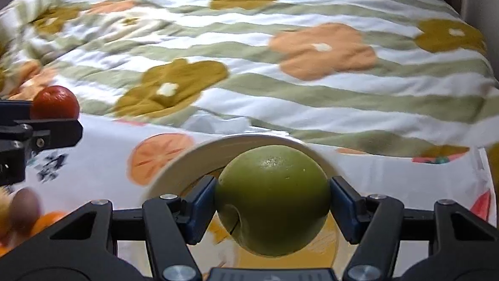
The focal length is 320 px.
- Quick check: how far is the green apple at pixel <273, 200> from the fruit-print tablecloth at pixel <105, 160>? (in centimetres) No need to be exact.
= 31
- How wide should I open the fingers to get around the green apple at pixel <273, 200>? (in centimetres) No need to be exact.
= 5
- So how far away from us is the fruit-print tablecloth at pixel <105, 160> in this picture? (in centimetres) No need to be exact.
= 35
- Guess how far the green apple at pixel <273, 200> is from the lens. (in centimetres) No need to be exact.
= 11
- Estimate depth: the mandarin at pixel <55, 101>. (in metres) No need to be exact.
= 0.16
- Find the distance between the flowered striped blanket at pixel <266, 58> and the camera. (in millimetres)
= 799
